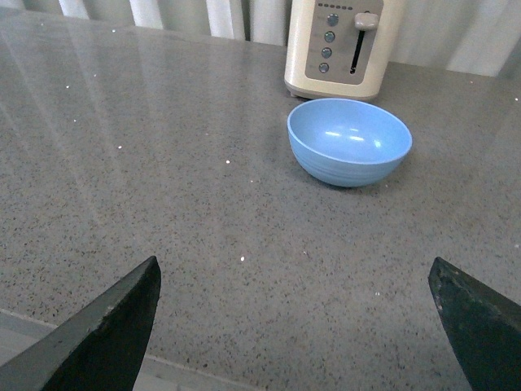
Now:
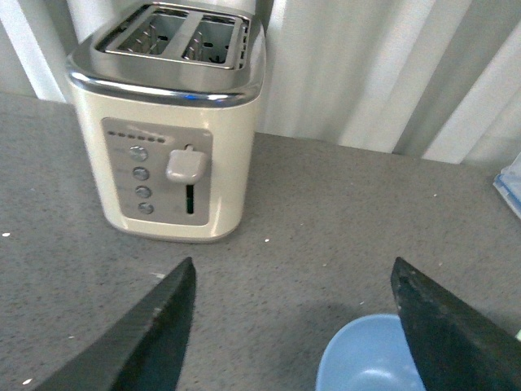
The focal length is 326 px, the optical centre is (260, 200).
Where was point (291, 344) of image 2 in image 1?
[421, 158]
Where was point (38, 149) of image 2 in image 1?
[225, 59]
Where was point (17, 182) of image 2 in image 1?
[220, 73]
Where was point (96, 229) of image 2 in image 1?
[277, 96]
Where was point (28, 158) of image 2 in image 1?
[221, 63]
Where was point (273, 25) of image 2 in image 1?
out of view
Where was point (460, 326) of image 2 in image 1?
on the gripper
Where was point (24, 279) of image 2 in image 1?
[243, 113]
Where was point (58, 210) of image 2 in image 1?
[249, 87]
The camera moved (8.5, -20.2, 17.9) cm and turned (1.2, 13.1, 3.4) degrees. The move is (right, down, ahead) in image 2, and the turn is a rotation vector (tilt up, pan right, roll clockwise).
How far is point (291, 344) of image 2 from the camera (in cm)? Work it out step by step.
Same point in image 1: (421, 158)
Lens distortion: small
Without the rotation = (421, 158) rotated by (-1.2, -13.1, -3.4) degrees = (334, 161)
Parallax in y = 161 - 344 = -183 px
Pixels from centre = 161 - 200 = -39 px
Depth = (focal length * move down - pixels from centre * move ahead) / parallax = (326 * (-20.2) - (-39) * 17.9) / (-183) = (-6585.2 - (-698.1)) / (-183) = -5887.1 / (-183) = 32.2 cm
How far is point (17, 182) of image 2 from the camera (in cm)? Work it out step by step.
Same point in image 1: (220, 73)
Lens distortion: small
Without the rotation = (220, 73) rotated by (-1.2, -13.1, -3.4) degrees = (134, 79)
Parallax in x = 134 - 17 = 117 px
Pixels from centre = 134 - 260 = -126 px
Depth = (focal length * move right - pixels from centre * move ahead) / parallax = (326 * 8.5 - (-126) * 17.9) / 117 = (2771 - (-2255.4)) / 117 = 5026.4 / 117 = 43.0 cm
